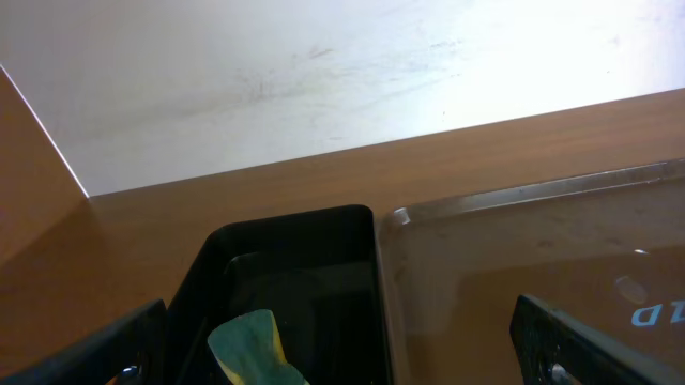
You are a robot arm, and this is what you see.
What's the 3D distance the spot at (651, 264) to the spot at (212, 345), in mm?
362 millimetres.
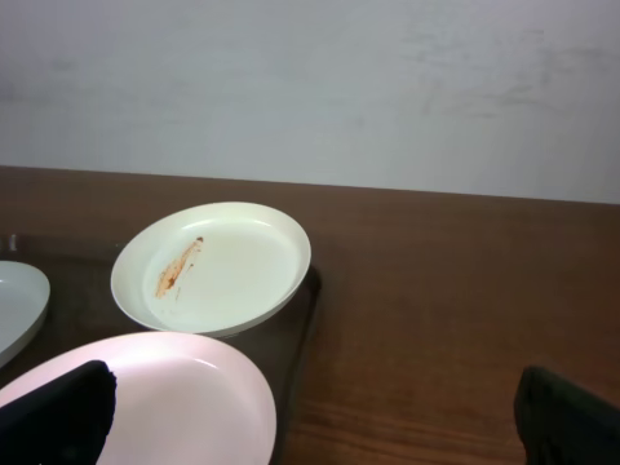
What's the 3D distance the spot at (503, 60) to the spot at (470, 255), in mm?
251 millimetres.
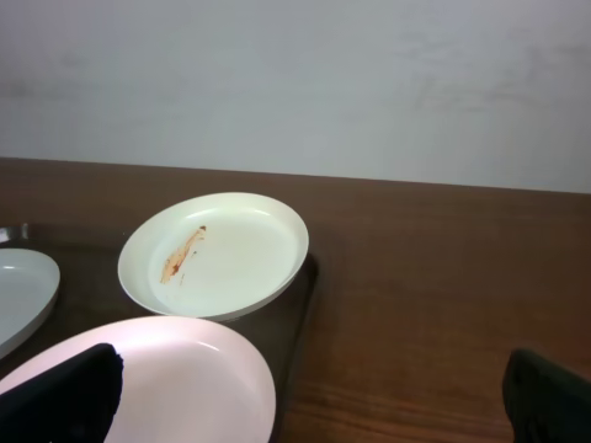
What's the 3D distance the spot at (303, 79) to the spot at (525, 47), in mm?
291 millimetres.
